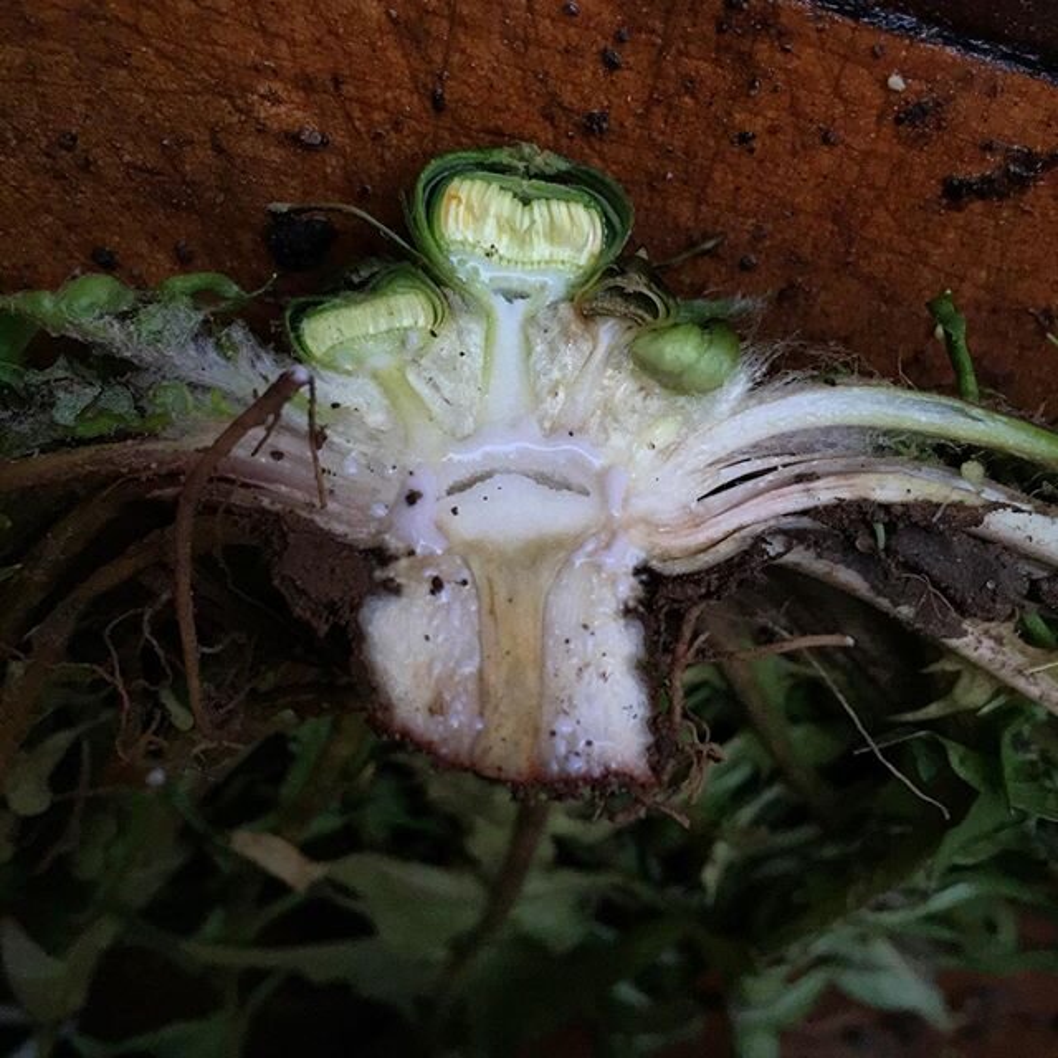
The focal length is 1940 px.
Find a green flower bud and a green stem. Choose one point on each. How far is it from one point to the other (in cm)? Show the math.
Green flower bud: pixel (516, 219), depth: about 13.3 cm
Green stem: pixel (956, 344), depth: about 14.0 cm
Difference across the image: about 3.3 cm
Depth difference = 14.0 - 13.3 = 0.7 cm
Total distance = sqrt(difference across the image^2 + depth difference^2) = sqrt(3.3^2 + 0.7^2) = 3.4 cm
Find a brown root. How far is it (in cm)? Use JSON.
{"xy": [187, 518], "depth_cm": 13.0}
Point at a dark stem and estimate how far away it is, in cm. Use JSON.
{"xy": [493, 908], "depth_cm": 17.7}
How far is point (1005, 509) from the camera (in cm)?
13.9
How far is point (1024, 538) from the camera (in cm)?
14.0
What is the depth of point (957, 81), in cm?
13.7
